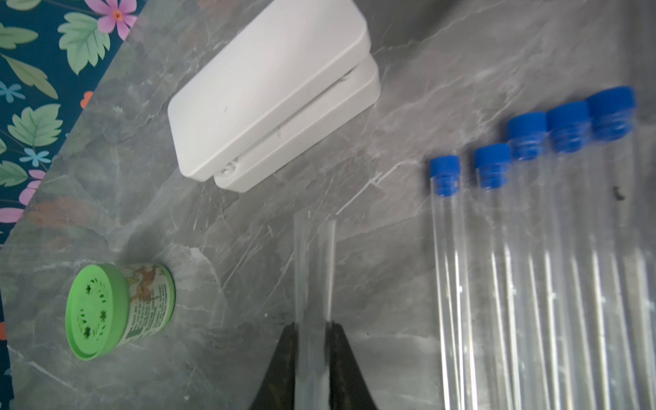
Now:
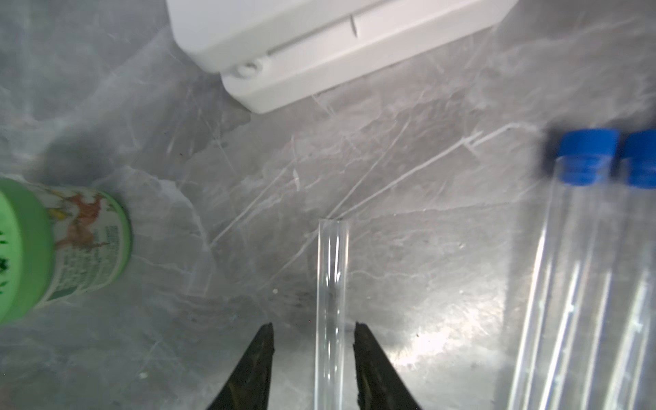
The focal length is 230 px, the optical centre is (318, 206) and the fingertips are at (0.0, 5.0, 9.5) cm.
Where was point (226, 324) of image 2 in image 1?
[236, 347]
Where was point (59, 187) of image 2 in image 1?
[133, 264]
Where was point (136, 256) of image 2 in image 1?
[178, 305]
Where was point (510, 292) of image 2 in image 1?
[427, 286]
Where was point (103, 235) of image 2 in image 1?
[157, 291]
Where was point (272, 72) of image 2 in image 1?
[240, 169]
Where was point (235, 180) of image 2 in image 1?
[234, 238]
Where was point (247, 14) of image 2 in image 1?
[214, 148]
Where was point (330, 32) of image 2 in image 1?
[267, 140]
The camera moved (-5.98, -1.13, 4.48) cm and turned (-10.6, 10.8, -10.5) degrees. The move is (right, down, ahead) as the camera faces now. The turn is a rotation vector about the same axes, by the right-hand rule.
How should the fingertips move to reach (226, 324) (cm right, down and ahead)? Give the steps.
Match in image 1: (236, 347)
Lens distortion: small
Corrected for the turn = (236, 347) rotated by (10.6, -10.8, 10.5) degrees = (171, 284)
Shift in x = 171 - 226 = -55 px
Pixels from centre = 171 - 318 = -147 px
Depth = (focal length × move right - pixels from centre × move ahead) / shift = (230 × (-5.98) - (-147) × 4.48) / (-55) = (-1375.4 - (-658.56)) / (-55) = -716.84 / (-55) = 13.0 cm
Right of the camera ≈ -5.3 cm
Down from the camera ≈ 6.3 cm
From the fingertips = (right, down, depth) - fingertips = (-5.3, 6.3, 13.0) - (0.0, 5.0, 9.5) = (-5.3, 1.3, 3.5) cm
Between the fingers? no
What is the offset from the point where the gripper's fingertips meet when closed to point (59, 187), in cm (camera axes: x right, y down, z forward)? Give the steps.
Match in image 1: (133, 264)
Lens distortion: small
Corrected for the turn = (133, 264) rotated by (10.6, -10.8, 10.5) degrees = (47, 183)
Shift in x = 47 - 59 = -12 px
Pixels from centre = 47 - 318 = -271 px
Depth = (focal length × move right - pixels from centre × move ahead) / shift = (230 × (-5.98) - (-271) × 4.48) / (-12) = (-1375.4 - (-1214.08)) / (-12) = -161.32 / (-12) = 13.4 cm
Right of the camera = (x - centre x) × depth / focal length = (59 - 318) × 13.4 / 230 = -15.1 cm
Down from the camera = (y - centre y) × depth / focal length = (187 - 206) × 13.4 / 230 = -1.1 cm
From the fingertips = (right, down, depth) - fingertips = (-15.1, -1.1, 13.4) - (0.0, 5.0, 9.5) = (-15.1, -6.1, 3.9) cm
Between the fingers? no
